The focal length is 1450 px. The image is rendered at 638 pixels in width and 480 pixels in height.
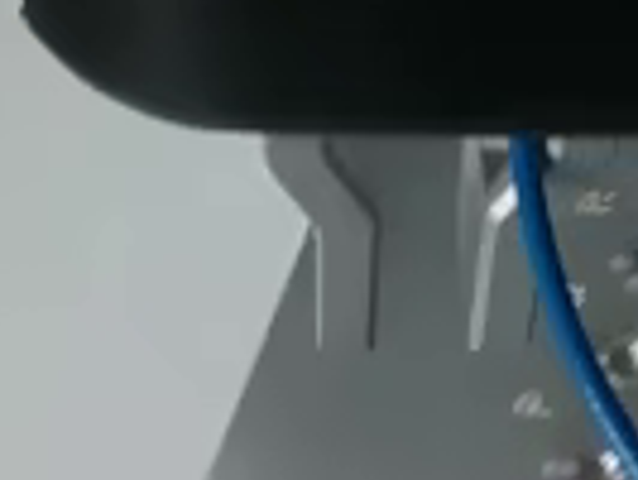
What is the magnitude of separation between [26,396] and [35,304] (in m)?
0.02

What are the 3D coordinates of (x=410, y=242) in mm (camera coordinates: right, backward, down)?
(16, -258, 0)

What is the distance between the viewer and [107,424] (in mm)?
251

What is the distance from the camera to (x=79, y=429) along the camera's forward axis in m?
0.25

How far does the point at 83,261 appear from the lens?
274 mm

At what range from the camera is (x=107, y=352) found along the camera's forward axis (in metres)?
0.26

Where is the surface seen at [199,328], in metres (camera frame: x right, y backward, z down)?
(-0.021, -0.259, 0.016)

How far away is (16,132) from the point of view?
0.30m

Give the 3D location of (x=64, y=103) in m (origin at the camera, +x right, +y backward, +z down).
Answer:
(-0.052, -0.299, -0.028)

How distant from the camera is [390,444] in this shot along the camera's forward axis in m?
0.24

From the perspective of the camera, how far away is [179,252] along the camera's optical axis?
0.883ft

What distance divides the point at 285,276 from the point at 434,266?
2.7cm

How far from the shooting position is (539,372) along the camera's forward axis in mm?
237

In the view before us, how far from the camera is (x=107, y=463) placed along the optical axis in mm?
247
